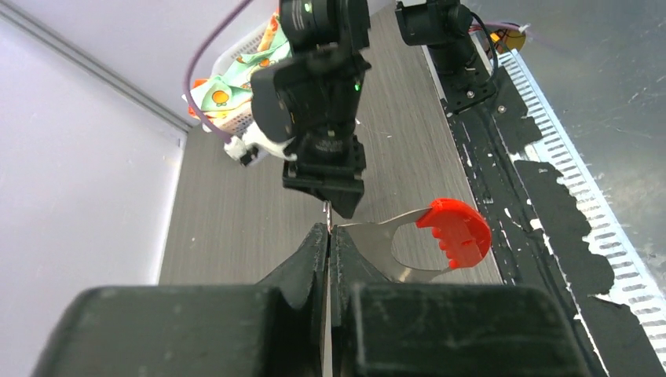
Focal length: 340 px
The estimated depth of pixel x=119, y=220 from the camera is 0.787 meters.
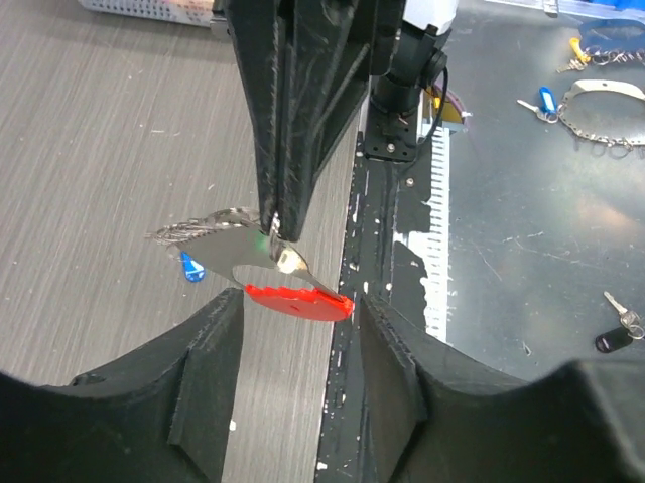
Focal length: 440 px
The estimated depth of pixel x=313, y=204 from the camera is 0.550 meters.
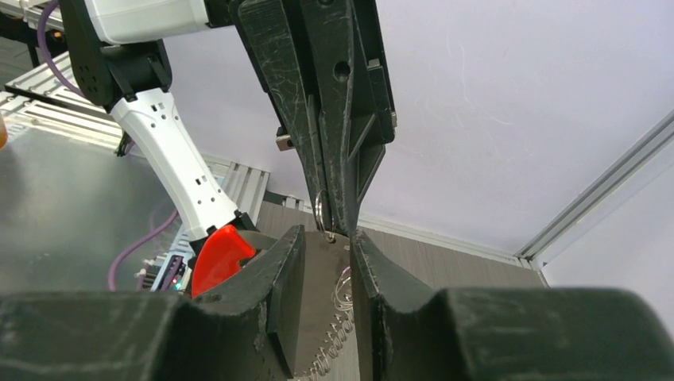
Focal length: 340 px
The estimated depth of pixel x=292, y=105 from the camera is 0.167 meters.
